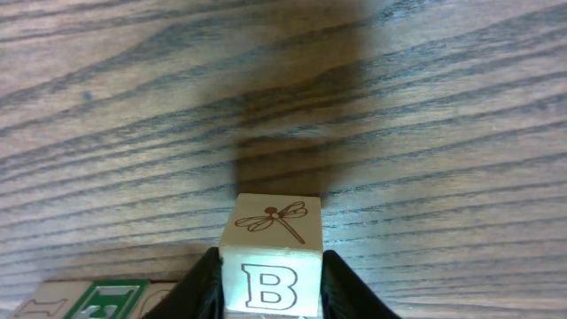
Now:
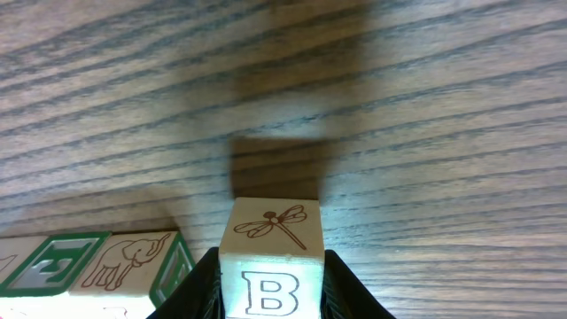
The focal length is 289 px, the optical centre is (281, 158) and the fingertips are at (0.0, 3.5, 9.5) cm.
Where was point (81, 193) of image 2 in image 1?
[129, 245]
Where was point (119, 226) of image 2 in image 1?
[157, 275]
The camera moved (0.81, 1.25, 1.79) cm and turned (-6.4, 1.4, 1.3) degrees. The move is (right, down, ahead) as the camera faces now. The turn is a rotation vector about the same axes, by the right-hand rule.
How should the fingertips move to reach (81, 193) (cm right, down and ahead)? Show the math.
Same point in image 1: (129, 245)
Lens distortion: small
Corrected for the turn = (129, 245) rotated by (6.4, -1.4, -1.3) degrees = (126, 215)
Parallax in x = 126 - 81 = 45 px
Pixels from centre = 126 - 281 = -155 px
Depth = (focal length * move right - pixels from centre * move ahead) / parallax = (289 * 0.81 - (-155) * 1.79) / 45 = (234.09 - (-277.45)) / 45 = 511.54 / 45 = 11.4 cm
Right of the camera = (x - centre x) * depth / focal length = (81 - 281) * 11.4 / 289 = -7.9 cm
Down from the camera = (y - centre y) * depth / focal length = (193 - 158) * 11.4 / 289 = 1.4 cm
From the fingertips = (right, down, depth) - fingertips = (-7.9, 1.4, 11.4) - (0.0, 3.5, 9.5) = (-7.9, -2.1, 1.9) cm
Would closing now pinch that exact spot? no
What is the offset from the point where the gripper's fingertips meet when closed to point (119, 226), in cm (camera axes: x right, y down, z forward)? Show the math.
Same point in image 1: (157, 275)
Lens distortion: small
Corrected for the turn = (157, 275) rotated by (6.4, -1.4, -1.3) degrees = (156, 243)
Parallax in x = 156 - 119 = 37 px
Pixels from centre = 156 - 281 = -125 px
Depth = (focal length * move right - pixels from centre * move ahead) / parallax = (289 * 0.81 - (-125) * 1.79) / 37 = (234.09 - (-223.75)) / 37 = 457.84 / 37 = 12.4 cm
Right of the camera = (x - centre x) * depth / focal length = (119 - 281) * 12.4 / 289 = -7.0 cm
Down from the camera = (y - centre y) * depth / focal length = (226 - 158) * 12.4 / 289 = 2.9 cm
From the fingertips = (right, down, depth) - fingertips = (-7.0, 2.9, 12.4) - (0.0, 3.5, 9.5) = (-7.0, -0.6, 2.9) cm
Would closing now pinch that exact spot? no
